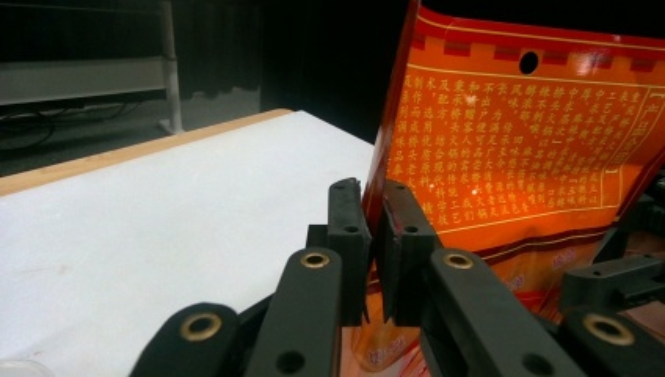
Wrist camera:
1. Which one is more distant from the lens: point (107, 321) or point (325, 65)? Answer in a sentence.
It would be point (325, 65).
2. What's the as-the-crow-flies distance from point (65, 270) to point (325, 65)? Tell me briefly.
Roughly 113.2 centimetres in a straight line.
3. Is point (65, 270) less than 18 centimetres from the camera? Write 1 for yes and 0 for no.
0
